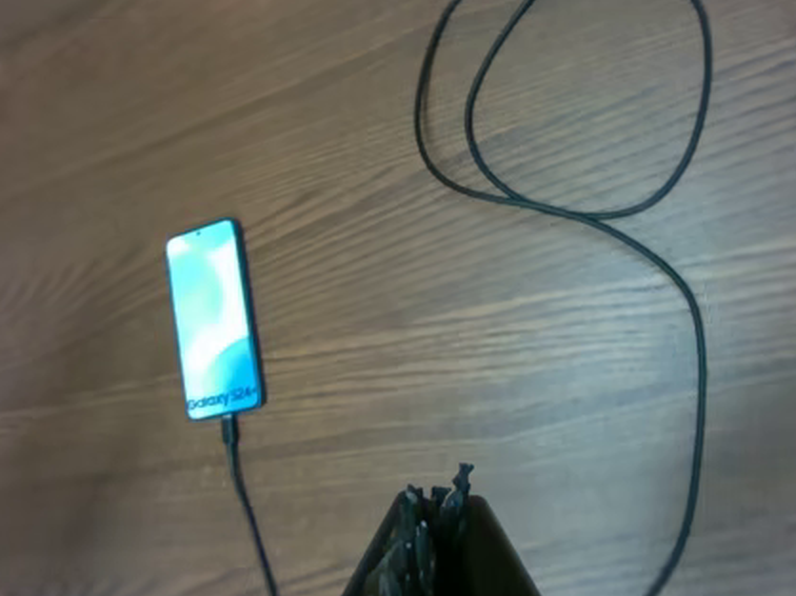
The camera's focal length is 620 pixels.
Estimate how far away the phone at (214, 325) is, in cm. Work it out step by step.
Physical span: about 15.5 cm
Endpoints: (201, 228), (227, 413)
Apparent span = sqrt((227 - 201)^2 + (413 - 228)^2) = 187 px
Depth = focal length * physical span / apparent span = 620 * 15.5 / 187 = 51.4 cm
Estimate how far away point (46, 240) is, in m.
0.59
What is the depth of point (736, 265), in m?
0.39
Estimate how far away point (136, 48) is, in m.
0.57
